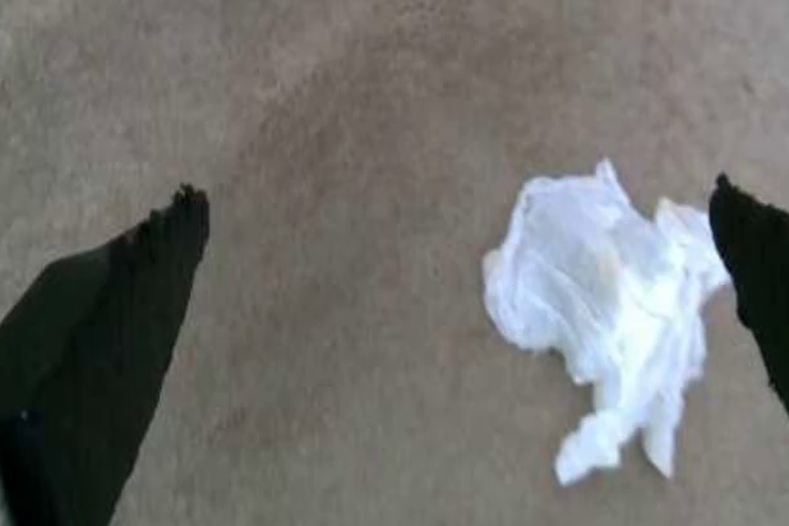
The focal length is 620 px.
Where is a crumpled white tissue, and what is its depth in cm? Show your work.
Position in the image: (604, 317)
Edges: (482, 292), (705, 359)
Size in pixels = √((705 − 482)² + (359 − 292)²) = 233 px
True size ≈ 9.5 cm
Depth = focal length × true size ÷ size in pixels = 620 × 9.5 ÷ 233 = 25.3 cm
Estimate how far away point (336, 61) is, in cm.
32.3
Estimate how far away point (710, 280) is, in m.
0.265
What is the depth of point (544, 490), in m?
0.257
